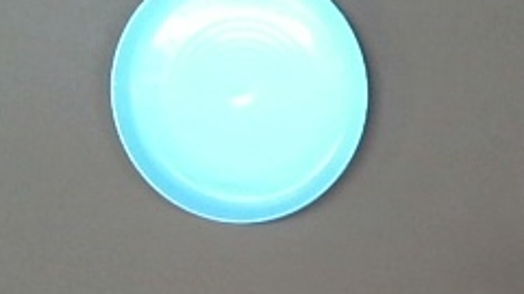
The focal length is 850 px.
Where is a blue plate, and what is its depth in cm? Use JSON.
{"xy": [240, 79], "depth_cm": 61.3}
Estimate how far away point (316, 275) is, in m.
0.648
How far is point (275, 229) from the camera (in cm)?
64.2
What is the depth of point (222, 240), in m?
0.644
